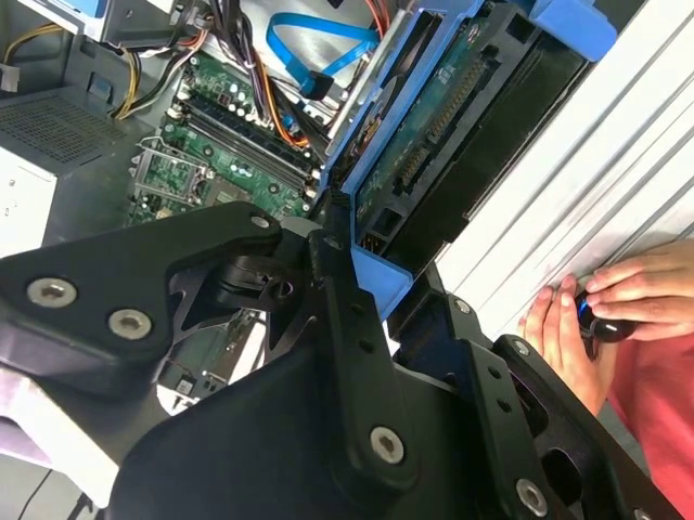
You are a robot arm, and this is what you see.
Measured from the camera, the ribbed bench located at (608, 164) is 42.3 centimeters away.
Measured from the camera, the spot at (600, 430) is 9.9 centimeters away.
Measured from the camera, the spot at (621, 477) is 8.8 centimeters away.
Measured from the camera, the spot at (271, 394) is 7.4 centimeters away.
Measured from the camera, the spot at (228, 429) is 6.5 centimeters away.
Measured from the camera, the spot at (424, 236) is 12.7 centimeters away.
